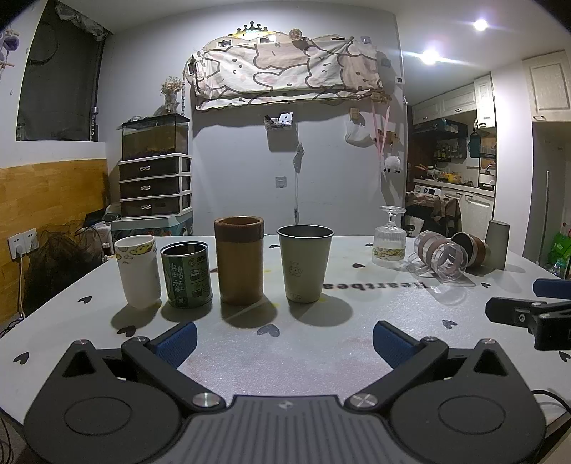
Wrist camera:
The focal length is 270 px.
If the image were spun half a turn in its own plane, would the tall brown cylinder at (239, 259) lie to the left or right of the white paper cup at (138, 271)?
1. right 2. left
2
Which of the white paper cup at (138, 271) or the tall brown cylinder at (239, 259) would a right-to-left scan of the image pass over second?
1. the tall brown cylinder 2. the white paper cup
2
